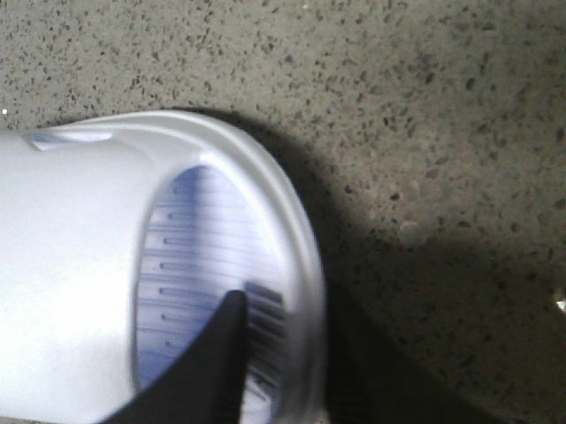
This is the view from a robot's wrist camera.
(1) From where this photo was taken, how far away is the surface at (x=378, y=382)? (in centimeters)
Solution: 7.1
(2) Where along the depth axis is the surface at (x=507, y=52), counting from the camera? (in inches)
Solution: 4.5
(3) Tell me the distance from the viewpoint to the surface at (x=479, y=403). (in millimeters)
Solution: 115
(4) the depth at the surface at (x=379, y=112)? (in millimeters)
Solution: 127
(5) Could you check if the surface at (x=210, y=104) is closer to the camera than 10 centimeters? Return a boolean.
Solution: False
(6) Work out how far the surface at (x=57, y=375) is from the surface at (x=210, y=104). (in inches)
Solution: 3.9
